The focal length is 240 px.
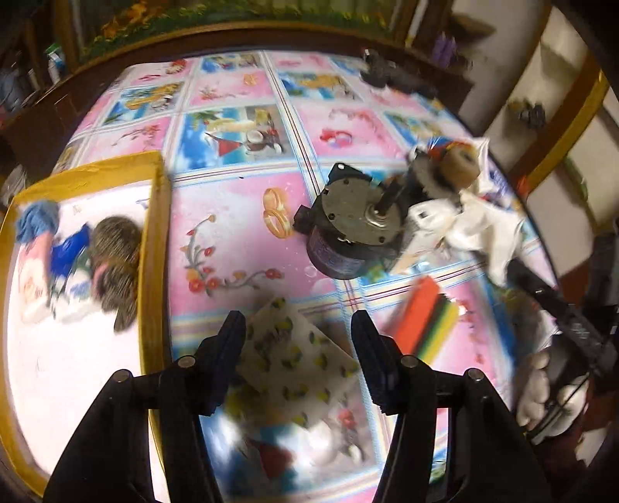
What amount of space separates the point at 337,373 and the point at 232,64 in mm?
529

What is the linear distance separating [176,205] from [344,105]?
28.0 cm

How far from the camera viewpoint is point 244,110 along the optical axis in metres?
0.268

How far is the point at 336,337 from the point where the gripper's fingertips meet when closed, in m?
0.048

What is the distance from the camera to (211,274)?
16.9cm

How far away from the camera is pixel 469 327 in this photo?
0.176 metres

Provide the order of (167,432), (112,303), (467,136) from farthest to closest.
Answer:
(467,136) → (112,303) → (167,432)

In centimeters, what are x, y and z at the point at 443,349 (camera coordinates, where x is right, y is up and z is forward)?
(12.4, -8.1, 16.4)

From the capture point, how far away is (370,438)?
128mm

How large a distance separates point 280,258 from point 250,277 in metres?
0.027

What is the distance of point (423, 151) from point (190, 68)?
465mm

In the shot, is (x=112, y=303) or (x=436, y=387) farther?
(x=112, y=303)

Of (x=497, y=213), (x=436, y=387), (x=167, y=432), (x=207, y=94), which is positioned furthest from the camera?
(x=207, y=94)

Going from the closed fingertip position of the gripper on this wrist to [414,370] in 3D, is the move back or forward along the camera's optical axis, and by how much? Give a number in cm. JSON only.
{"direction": "back", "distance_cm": 6.5}

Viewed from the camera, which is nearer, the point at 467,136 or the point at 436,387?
the point at 436,387

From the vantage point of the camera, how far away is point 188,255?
17.2 centimetres

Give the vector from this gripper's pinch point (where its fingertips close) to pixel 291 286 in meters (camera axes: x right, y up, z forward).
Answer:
(-0.004, 0.012, 0.044)

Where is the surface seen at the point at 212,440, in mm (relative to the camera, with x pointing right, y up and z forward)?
(-57, -123, 115)

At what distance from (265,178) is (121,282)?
15.4 cm

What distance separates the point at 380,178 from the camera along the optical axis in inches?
9.47

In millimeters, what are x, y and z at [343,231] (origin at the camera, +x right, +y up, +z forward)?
(26, 13, 135)

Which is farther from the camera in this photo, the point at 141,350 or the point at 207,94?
the point at 207,94

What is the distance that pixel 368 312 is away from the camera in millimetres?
172

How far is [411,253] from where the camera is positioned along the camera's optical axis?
6.35 inches

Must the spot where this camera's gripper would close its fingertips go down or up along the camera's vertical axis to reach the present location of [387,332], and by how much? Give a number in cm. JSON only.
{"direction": "down", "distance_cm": 2.5}

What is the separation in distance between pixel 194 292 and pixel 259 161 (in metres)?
0.143

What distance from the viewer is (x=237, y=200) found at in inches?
7.93
